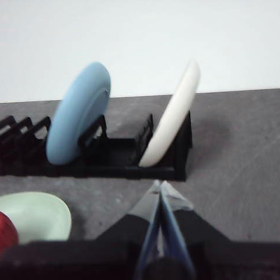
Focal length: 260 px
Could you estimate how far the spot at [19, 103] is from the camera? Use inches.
roughly 36.3 in
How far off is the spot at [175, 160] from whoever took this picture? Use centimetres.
roughly 41.1 cm
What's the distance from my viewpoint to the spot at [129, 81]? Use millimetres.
roughly 806 mm
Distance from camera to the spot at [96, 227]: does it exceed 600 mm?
no
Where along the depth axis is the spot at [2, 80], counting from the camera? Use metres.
roughly 0.909 m
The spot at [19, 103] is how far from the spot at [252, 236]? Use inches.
roughly 33.5 in
